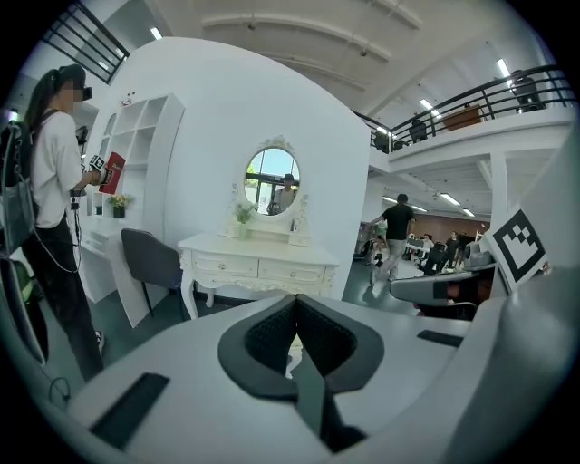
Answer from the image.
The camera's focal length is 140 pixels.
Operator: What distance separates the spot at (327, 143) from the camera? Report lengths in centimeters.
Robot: Approx. 108 cm
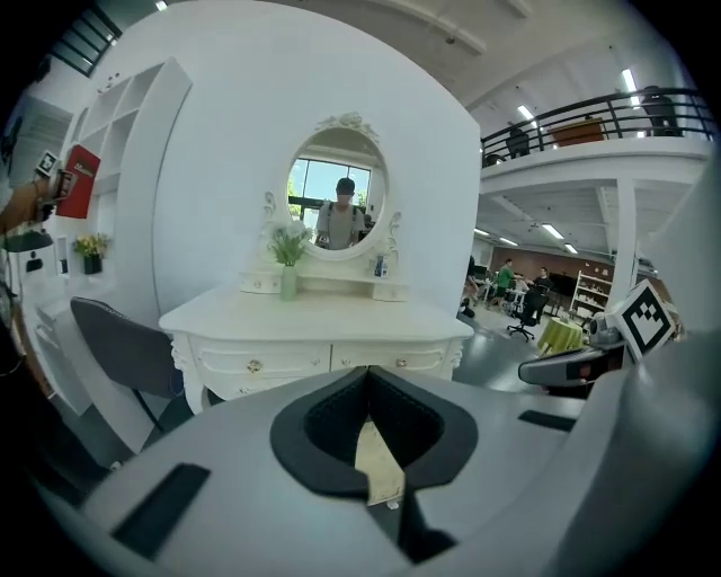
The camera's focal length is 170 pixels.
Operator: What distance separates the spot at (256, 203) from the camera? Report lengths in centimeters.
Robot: Approx. 61 cm
